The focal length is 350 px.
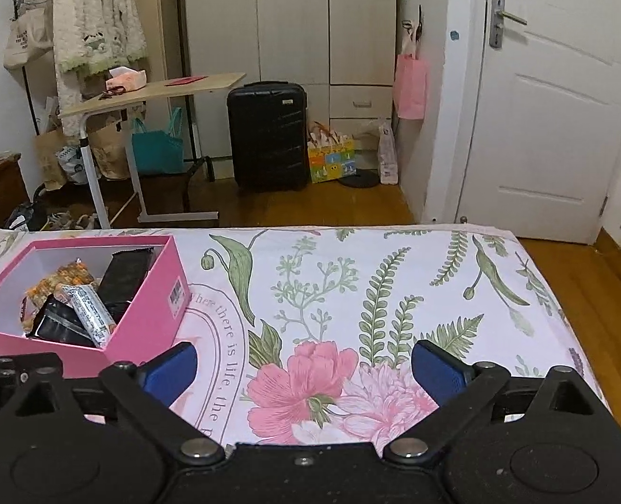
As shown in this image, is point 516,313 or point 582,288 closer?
point 516,313

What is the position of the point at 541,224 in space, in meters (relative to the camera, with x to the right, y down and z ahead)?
(1.080, -0.141, 1.396)

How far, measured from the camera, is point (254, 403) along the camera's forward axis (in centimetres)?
34.5

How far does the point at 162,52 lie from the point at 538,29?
1756 millimetres

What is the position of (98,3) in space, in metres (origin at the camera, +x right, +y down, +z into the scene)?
(-0.931, -1.126, 1.062)

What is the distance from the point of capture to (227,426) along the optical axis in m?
0.32

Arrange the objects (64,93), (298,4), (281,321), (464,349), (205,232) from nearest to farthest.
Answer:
(464,349), (281,321), (205,232), (64,93), (298,4)

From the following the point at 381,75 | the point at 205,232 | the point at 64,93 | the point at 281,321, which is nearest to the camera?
the point at 281,321

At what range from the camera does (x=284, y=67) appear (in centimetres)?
161.2

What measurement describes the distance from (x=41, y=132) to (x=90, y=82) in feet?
1.86

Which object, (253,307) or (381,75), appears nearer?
(253,307)

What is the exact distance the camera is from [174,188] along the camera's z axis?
1667mm

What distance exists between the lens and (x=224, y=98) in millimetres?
1647

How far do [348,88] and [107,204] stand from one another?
139.5cm

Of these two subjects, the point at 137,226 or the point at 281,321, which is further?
the point at 137,226

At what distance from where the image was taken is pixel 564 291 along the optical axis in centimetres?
116.3

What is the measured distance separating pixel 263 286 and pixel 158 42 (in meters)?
1.68

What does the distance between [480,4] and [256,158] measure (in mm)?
1219

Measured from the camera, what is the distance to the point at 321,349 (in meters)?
0.41

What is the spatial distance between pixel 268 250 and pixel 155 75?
62.51 inches

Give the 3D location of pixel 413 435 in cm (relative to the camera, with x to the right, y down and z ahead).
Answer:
(2.0, 3.5, 6.0)

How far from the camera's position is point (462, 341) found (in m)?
0.41

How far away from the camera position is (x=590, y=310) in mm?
1062
